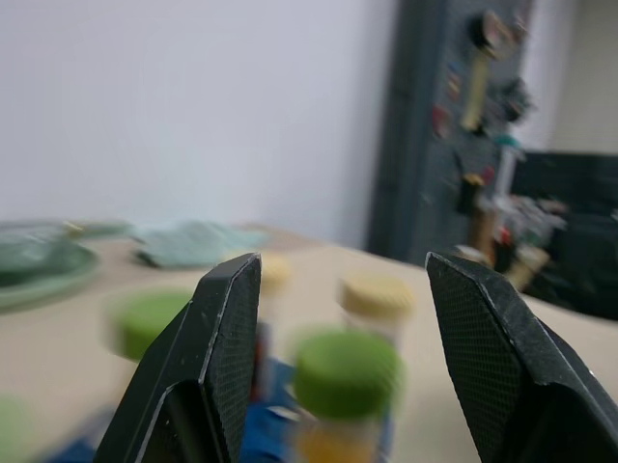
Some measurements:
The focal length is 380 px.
(1) In this picture, how far from the camera is the green-capped tube at 343,382 (mm)? Digits only.
Solution: 102
(2) Need depth of the spot at 205,255 from the camera. I need it in mm. Digits only.
Solution: 565
(3) Tell me: the spot at 50,288 or the spot at 180,333, which is nearer the camera?
Solution: spot at 180,333
(4) For this photo, is the spot at 156,325 or the spot at 378,329 closer to the camera?
Solution: spot at 156,325
(5) Give me the range from the camera to the spot at 253,302. I need it in mm. Digits only.
Solution: 104
(6) What's the as-the-crow-flies distance from the spot at 253,302 to the green-capped tube at 343,382 (mm)? Digits only.
Solution: 32
(7) the depth at the spot at 245,360 (mm)? Digits only.
Solution: 92
(8) What distance separates the spot at 245,360 from the spot at 378,329 (mm)? Digits only.
Solution: 94
